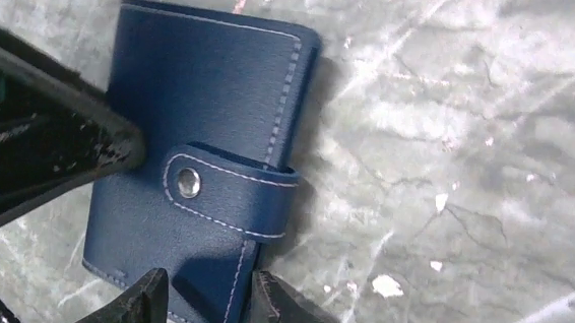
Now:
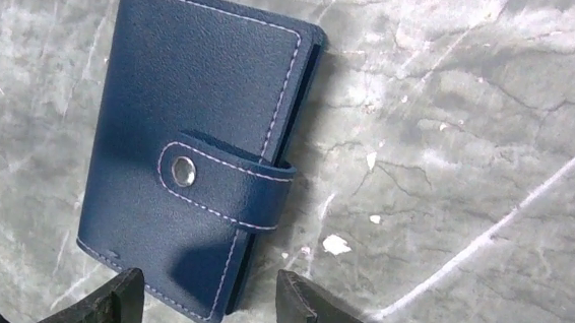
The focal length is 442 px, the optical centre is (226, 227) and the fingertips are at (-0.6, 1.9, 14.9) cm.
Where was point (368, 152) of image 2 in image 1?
[438, 193]
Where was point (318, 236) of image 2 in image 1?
[368, 274]
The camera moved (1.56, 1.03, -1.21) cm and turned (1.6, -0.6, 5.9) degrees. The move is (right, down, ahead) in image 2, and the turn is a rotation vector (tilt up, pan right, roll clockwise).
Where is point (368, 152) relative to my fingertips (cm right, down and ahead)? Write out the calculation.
Same point in image 1: (438, 193)
Lens distortion: small
Without the rotation = (438, 193) rotated by (-1.6, 0.6, -5.9) degrees = (439, 183)
Shift in x = 439 - 368 = 71 px
Pixels from centre = 439 - 226 = 213 px
Depth = (focal length * move right - pixels from centre * move ahead) / shift = (442 * 1.56 - 213 * (-1.21)) / 71 = (689.52 - (-257.73)) / 71 = 947.25 / 71 = 13.3 cm
Right of the camera = (x - centre x) * depth / focal length = (368 - 226) * 13.3 / 442 = 4.3 cm
Down from the camera = (y - centre y) * depth / focal length = (152 - 227) * 13.3 / 442 = -2.3 cm
From the fingertips = (right, down, depth) - fingertips = (4.3, -2.3, 13.3) - (-0.6, 1.9, 14.9) = (4.9, -4.2, -1.6) cm
If I closed now, would that point be between the fingertips? no
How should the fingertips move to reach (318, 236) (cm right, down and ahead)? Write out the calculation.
Same point in image 1: (368, 274)
Lens distortion: small
Without the rotation = (368, 274) rotated by (-1.6, 0.6, -5.9) degrees = (378, 271)
Shift in x = 378 - 318 = 60 px
Pixels from centre = 378 - 226 = 152 px
Depth = (focal length * move right - pixels from centre * move ahead) / shift = (442 * 1.56 - 152 * (-1.21)) / 60 = (689.52 - (-183.92)) / 60 = 873.44 / 60 = 14.6 cm
Right of the camera = (x - centre x) * depth / focal length = (318 - 226) * 14.6 / 442 = 3.0 cm
Down from the camera = (y - centre y) * depth / focal length = (236 - 227) * 14.6 / 442 = 0.3 cm
From the fingertips = (right, down, depth) - fingertips = (3.0, 0.3, 14.6) - (-0.6, 1.9, 14.9) = (3.6, -1.6, -0.3) cm
If I closed now, would that point be between the fingertips? maybe
